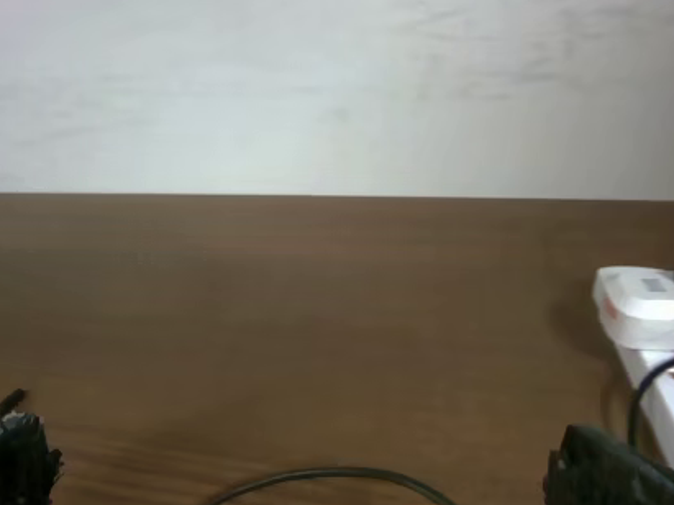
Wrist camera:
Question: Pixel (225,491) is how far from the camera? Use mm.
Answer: 286 millimetres

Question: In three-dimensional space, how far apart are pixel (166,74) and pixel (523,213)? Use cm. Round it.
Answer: 43 centimetres

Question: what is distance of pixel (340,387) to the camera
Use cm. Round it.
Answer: 36 centimetres

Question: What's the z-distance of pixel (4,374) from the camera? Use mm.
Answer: 376 millimetres

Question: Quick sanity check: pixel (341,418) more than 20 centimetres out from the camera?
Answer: yes

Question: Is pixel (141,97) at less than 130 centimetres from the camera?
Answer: yes

